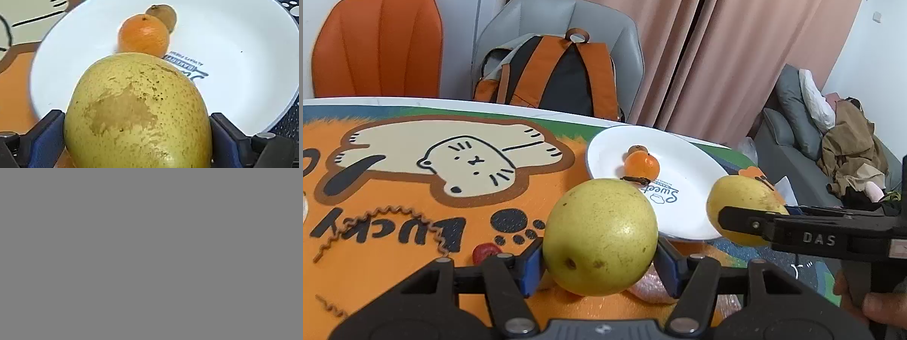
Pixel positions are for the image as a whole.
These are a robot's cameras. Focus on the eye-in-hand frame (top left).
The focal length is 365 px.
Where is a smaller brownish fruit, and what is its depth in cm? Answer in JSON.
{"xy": [162, 16], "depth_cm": 30.8}
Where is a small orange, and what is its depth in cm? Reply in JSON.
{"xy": [143, 34], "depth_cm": 28.7}
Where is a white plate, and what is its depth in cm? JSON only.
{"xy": [250, 60], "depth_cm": 28.0}
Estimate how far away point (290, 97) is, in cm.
20.9
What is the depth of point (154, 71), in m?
0.128
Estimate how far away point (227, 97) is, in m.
0.260
